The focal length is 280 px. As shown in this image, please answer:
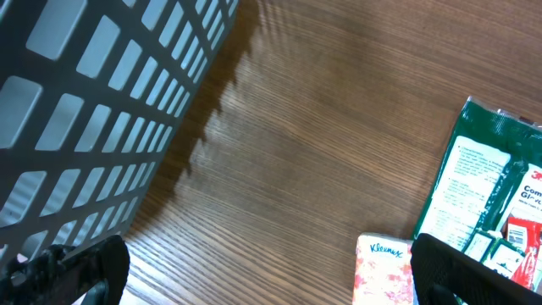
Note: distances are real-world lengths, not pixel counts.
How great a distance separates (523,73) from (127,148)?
40.2cm

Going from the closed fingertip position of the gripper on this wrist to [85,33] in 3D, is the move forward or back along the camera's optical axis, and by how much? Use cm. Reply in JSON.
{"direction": "forward", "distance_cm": 2.4}

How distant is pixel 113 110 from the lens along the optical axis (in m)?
0.17

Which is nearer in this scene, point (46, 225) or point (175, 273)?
point (46, 225)

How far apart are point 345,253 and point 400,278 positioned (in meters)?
0.06

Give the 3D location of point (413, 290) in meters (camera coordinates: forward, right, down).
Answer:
(0.086, 0.044, 0.043)

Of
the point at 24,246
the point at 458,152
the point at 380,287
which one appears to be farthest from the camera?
the point at 458,152

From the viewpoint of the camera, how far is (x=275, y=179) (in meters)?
0.30

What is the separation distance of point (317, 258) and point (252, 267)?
0.07 meters

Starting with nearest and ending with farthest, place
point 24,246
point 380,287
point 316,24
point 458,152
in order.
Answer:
point 24,246 → point 380,287 → point 458,152 → point 316,24

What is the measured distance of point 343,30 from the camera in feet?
1.01

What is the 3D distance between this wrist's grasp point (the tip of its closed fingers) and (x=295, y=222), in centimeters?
20.8

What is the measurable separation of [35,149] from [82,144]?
30mm

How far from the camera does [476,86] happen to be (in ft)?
0.97

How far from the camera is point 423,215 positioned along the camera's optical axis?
0.28 meters

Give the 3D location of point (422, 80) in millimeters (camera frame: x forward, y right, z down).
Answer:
(300, 164, -80)

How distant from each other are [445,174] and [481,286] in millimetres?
253

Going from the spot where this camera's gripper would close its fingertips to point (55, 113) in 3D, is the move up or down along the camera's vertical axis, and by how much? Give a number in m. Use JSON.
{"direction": "up", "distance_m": 0.052}

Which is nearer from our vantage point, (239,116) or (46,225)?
(46,225)

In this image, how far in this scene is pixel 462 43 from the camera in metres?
0.30

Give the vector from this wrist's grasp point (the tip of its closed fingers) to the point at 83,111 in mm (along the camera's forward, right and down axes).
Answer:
(48, -98, -56)

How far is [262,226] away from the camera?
11.75 inches

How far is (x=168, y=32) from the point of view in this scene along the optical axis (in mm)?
180

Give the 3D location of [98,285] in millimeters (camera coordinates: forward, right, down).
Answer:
(79, -51, 39)

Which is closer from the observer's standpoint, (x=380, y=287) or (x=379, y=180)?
(x=380, y=287)

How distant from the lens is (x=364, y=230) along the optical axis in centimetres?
29.3

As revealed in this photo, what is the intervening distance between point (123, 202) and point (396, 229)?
27.7cm
